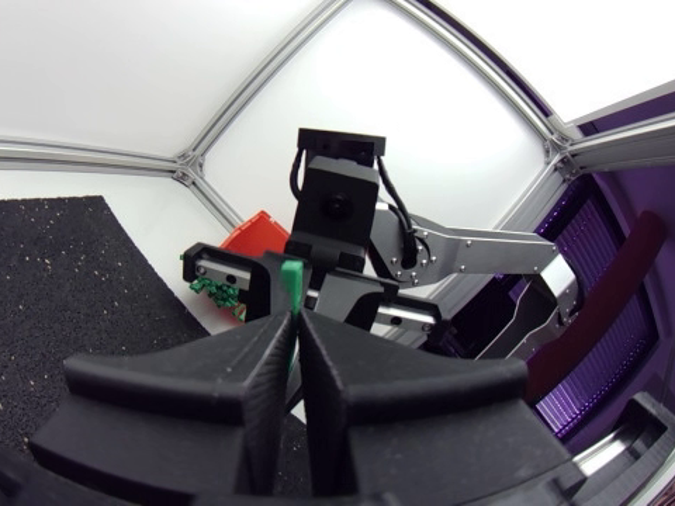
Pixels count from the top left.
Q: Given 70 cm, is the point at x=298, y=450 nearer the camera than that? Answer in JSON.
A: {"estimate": true}
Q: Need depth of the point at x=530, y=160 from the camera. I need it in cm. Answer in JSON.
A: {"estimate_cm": 69.6}
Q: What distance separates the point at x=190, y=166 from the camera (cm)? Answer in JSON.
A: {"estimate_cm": 75.8}
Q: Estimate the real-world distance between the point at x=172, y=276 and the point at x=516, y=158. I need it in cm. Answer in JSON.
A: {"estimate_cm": 81.7}
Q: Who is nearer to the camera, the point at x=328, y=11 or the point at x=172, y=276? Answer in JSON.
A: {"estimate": "point at x=172, y=276"}
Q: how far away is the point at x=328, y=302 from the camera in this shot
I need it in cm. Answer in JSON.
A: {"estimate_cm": 14.9}
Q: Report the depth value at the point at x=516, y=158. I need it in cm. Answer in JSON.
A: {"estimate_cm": 70.1}
